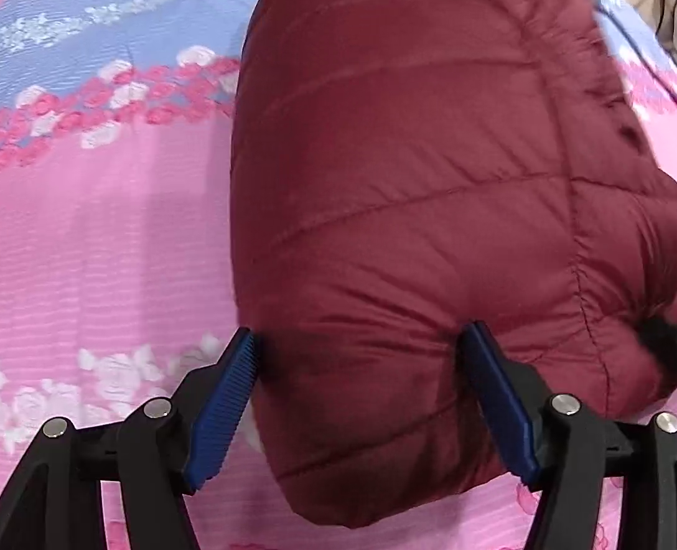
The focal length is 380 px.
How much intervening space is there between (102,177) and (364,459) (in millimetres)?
249

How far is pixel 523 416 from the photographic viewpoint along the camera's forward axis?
0.243 feet

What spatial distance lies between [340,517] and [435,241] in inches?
3.78

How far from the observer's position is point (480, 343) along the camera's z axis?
4.12 inches

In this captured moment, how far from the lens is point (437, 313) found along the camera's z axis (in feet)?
0.39

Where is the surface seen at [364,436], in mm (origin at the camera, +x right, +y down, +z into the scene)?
(7, 48, 106)

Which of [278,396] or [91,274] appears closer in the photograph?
[278,396]

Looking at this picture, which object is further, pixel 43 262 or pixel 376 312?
pixel 43 262

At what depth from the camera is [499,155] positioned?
0.436ft

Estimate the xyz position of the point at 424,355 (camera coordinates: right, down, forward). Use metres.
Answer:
(0.026, 0.025, 0.114)

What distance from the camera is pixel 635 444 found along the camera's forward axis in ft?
0.20

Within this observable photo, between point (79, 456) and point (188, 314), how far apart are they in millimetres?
122

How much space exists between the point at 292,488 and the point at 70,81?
0.42m

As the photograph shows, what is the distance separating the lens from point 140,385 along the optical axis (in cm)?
16.3

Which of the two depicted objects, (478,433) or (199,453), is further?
(478,433)

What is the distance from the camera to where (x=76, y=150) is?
0.814 ft

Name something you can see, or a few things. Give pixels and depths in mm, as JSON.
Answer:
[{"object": "dark red quilted puffer jacket", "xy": [420, 175], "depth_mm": 127}]

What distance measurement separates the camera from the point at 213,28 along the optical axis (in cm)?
32.6
